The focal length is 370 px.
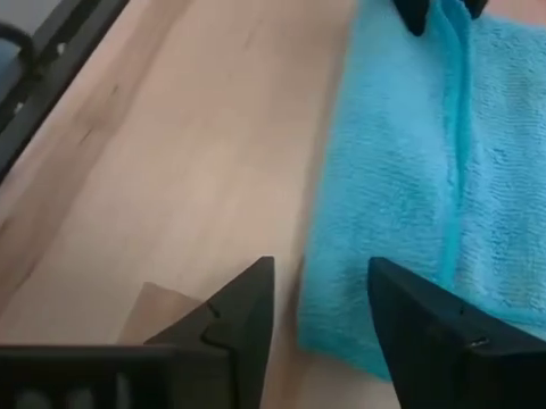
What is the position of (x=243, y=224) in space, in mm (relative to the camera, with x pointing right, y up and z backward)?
(-10, -7, -126)

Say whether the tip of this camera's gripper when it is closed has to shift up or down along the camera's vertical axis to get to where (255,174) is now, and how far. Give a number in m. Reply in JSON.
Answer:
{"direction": "up", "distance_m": 0.030}

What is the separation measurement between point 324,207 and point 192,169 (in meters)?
0.048

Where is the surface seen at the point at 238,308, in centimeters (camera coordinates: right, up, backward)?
(-0.7, -2.0, -7.2)

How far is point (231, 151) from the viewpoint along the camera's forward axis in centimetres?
13.6

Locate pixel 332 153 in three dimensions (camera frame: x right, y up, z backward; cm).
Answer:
(2.3, 1.9, -13.9)

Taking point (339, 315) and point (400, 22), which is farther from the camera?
point (400, 22)

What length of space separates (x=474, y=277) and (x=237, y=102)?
108mm

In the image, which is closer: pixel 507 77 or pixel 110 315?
pixel 110 315

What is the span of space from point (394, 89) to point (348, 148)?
0.117 ft

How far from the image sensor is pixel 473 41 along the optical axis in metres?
0.167

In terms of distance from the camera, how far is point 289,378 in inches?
4.33

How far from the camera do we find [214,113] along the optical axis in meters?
0.142

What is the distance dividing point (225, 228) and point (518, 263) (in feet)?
0.349

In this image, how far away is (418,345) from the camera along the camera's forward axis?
0.074 m

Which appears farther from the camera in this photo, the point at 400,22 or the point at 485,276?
the point at 400,22

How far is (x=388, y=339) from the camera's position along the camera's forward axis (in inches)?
3.48

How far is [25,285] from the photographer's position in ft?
0.363

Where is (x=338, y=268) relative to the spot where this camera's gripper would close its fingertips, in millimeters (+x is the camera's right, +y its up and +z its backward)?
(7, -2, -12)

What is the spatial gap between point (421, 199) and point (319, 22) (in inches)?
3.73

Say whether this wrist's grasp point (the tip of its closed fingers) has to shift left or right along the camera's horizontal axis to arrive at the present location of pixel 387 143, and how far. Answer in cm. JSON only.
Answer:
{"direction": "right", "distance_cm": 2.9}

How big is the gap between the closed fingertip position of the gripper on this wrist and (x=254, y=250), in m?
0.026

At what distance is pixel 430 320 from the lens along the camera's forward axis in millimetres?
68

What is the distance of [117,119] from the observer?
0.444ft

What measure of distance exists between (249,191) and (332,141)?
0.038 m
